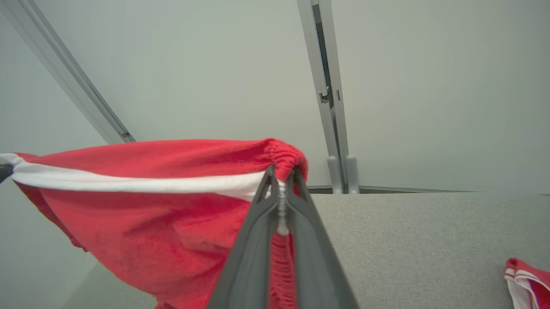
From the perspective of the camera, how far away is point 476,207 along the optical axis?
1.292 ft

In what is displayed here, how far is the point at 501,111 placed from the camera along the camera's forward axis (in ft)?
1.826

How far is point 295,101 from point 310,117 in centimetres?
7.9

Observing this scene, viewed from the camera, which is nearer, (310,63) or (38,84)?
(310,63)

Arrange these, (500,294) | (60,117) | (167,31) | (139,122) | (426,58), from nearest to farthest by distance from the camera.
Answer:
(500,294) < (426,58) < (167,31) < (60,117) < (139,122)

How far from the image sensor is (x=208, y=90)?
2.644 ft

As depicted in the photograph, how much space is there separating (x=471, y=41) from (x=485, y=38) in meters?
0.029

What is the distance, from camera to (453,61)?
0.529 m

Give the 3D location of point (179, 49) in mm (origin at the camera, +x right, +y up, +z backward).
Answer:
(-329, 364, -735)

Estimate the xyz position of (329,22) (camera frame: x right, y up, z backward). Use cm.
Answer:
(15.4, 35.9, -57.2)

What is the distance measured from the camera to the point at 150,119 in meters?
0.981

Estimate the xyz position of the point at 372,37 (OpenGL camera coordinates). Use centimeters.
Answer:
(26.7, 31.2, -56.1)

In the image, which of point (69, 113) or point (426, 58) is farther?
point (69, 113)

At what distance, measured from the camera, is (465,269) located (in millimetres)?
308

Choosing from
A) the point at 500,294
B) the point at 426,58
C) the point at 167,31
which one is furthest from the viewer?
the point at 167,31

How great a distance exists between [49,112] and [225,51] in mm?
706

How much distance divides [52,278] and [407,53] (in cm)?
125.5

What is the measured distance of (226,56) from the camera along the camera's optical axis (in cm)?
70.9

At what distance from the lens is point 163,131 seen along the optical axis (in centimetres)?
101.3

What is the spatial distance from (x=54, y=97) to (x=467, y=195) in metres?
1.331

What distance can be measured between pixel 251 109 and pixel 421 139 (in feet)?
1.945

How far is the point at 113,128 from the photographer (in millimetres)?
1012

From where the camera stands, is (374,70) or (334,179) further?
(334,179)
